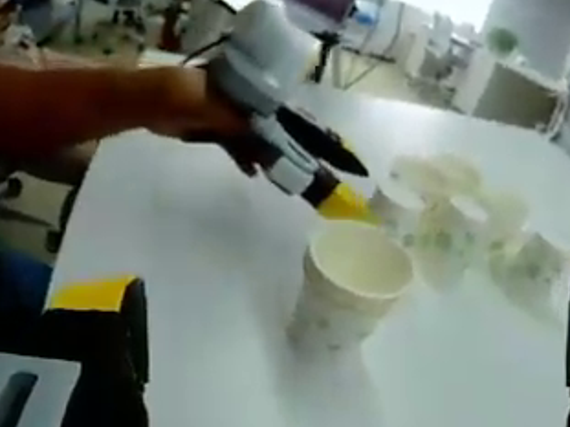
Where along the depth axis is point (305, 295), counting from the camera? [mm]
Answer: 264mm
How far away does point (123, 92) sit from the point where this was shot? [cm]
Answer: 30.3cm
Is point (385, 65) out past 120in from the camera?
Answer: yes
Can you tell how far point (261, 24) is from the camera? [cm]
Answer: 25.8cm
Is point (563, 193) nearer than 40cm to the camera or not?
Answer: no
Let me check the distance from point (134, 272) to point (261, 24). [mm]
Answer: 224mm
